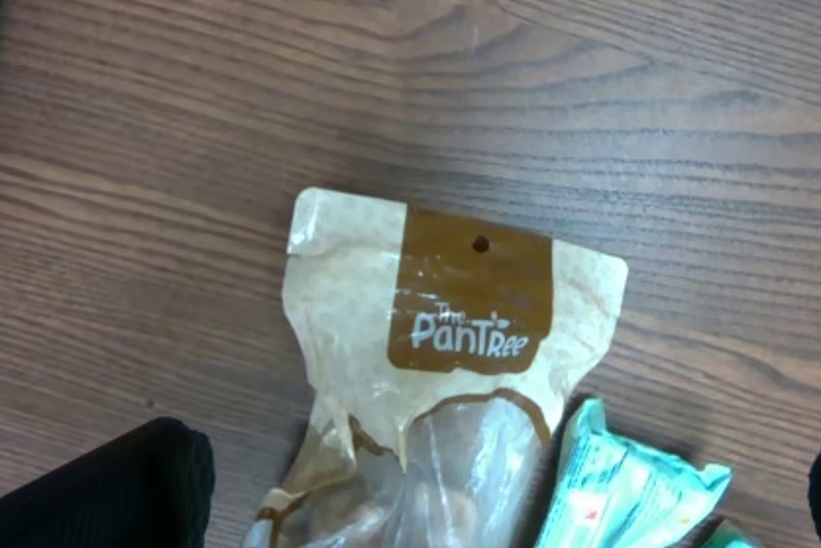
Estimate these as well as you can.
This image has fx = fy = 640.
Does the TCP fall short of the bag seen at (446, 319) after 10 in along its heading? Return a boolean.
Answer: False
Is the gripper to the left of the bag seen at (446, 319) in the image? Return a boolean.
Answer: False
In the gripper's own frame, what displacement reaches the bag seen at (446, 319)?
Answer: Left: 0.9 in, down: 2.7 in and forward: 5.5 in
